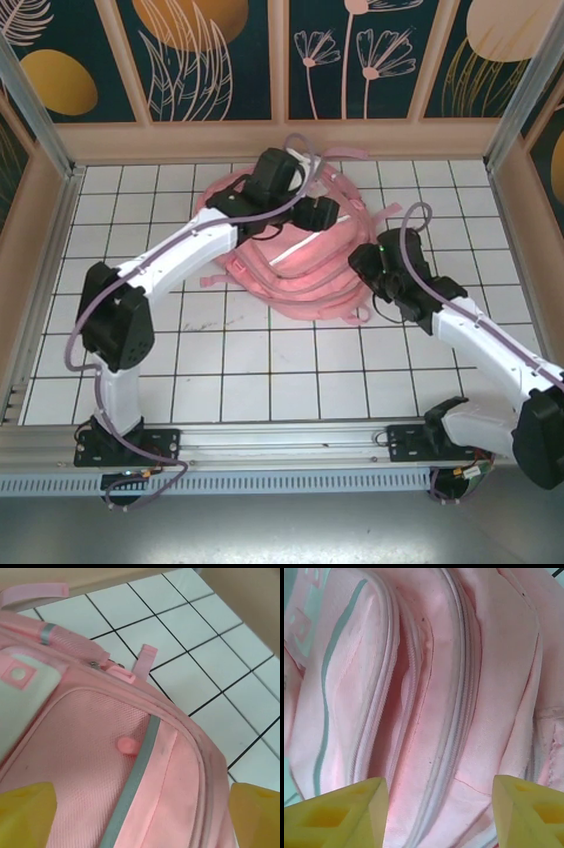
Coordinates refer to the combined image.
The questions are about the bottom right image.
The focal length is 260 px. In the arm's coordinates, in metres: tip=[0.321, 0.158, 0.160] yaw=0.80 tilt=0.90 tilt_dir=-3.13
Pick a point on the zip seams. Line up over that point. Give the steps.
Zip seams: pixel (454, 699)
Going straight down, the gripper lands at: (525, 764)
Gap right in the image ≈ -0.020 m
Gap up in the image ≈ 0.038 m
Image right, in the arm's axes = (cos(yaw), sin(yaw)) = (cos(0.80), sin(0.80)) = (0.697, 0.717)
Image up, in the arm's axes = (-sin(yaw), cos(yaw)) = (-0.717, 0.697)
Move = gap right × image right + gap up × image up = -0.020 × (0.697, 0.717) + 0.038 × (-0.717, 0.697) = (-0.041, 0.012) m
New position = tip + move = (0.321, 0.158) + (-0.041, 0.012) = (0.280, 0.170) m
Distance to move = √((-0.041)² + 0.012²) = 0.043 m
Lined up already (within 0.02 m)? 0.043 ≥ 0.02, so no
